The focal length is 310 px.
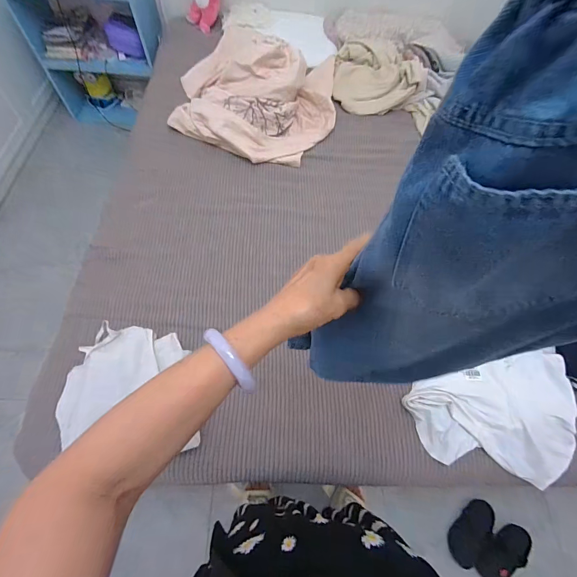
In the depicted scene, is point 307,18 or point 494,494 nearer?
point 494,494

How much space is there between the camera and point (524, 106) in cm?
13.1

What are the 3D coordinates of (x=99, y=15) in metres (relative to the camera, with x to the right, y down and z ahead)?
(-0.989, -1.430, 1.631)

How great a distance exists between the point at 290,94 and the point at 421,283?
3.783 feet

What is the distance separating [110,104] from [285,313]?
228.2 cm

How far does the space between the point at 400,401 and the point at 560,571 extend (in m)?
0.945

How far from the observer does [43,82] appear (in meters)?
1.764

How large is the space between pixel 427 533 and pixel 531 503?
0.428 meters

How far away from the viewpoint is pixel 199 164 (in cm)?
111.6

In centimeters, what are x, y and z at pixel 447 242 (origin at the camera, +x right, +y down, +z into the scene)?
(9.3, -2.7, 18.3)

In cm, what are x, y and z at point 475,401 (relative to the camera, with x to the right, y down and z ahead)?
(47.3, 28.5, 78.7)

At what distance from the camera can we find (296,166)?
115.3 centimetres

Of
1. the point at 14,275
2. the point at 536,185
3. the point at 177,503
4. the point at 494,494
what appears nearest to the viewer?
the point at 536,185

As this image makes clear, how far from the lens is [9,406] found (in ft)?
4.155

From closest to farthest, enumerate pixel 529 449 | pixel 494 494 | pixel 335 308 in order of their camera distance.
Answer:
1. pixel 335 308
2. pixel 529 449
3. pixel 494 494

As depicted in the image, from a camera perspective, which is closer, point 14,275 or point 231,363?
point 231,363

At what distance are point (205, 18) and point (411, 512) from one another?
2355mm

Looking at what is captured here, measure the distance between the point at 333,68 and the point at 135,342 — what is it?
1356mm

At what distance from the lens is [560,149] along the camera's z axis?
5.09 inches

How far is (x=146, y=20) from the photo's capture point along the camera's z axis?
1485mm

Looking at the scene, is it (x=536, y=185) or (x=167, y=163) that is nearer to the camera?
(x=536, y=185)

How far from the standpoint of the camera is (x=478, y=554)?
3.376 ft

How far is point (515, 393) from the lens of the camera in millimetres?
765
